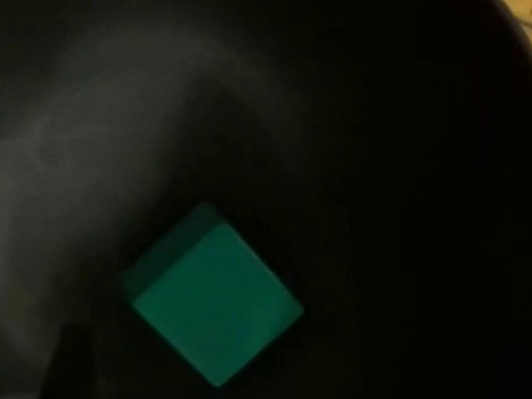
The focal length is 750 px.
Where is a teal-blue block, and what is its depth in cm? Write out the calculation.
Position in the image: (207, 294)
Edges: (159, 240), (259, 351)
Apparent size = √((259 - 159)² + (351 - 240)²) = 149 px
True size ≈ 3.8 cm
Depth = focal length × true size / apparent size = 750 × 3.8 / 149 = 19.1 cm
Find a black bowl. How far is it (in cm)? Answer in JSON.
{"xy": [94, 55], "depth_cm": 18.8}
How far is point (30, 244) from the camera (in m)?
0.20
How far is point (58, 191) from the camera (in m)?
0.20
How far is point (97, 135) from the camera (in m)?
0.20
